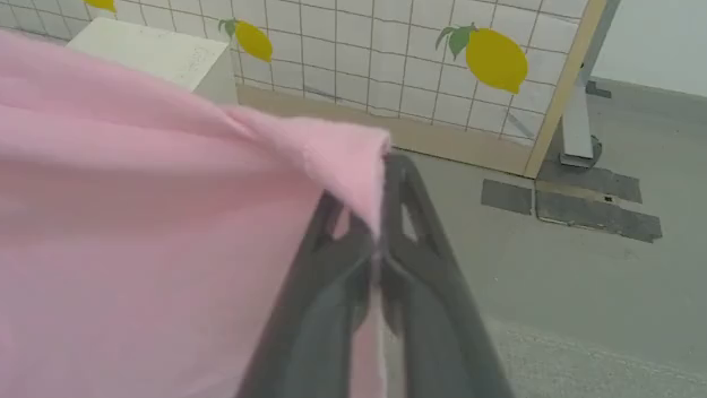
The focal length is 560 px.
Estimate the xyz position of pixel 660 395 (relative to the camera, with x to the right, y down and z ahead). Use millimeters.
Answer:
(278, 177, 532)

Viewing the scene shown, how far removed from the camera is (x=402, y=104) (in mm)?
696

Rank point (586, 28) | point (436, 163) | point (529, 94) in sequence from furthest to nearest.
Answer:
1. point (436, 163)
2. point (529, 94)
3. point (586, 28)

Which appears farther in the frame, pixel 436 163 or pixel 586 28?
pixel 436 163

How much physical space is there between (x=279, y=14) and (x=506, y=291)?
405mm

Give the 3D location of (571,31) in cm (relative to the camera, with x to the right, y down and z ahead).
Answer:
(22.5, -17.2, 55.5)

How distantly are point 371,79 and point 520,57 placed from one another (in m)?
0.18

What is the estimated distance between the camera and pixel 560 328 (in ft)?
1.93

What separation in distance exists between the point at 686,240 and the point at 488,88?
0.962 feet

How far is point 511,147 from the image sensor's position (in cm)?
69.5

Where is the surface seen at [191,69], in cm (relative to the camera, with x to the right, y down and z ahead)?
(-20.0, -15.9, 66.9)

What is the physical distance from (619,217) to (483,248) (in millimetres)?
178

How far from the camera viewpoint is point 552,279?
628 mm

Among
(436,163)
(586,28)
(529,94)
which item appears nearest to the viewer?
(586,28)

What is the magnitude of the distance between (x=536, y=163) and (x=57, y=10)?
2.221 feet

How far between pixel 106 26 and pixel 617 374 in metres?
0.71

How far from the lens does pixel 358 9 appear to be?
606 mm

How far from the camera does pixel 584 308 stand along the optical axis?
0.60m

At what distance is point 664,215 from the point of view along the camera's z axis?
68.8cm

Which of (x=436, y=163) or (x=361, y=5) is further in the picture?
(x=436, y=163)

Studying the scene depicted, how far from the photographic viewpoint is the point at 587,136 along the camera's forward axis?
69.6 cm

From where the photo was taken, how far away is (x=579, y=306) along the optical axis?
1.988 ft
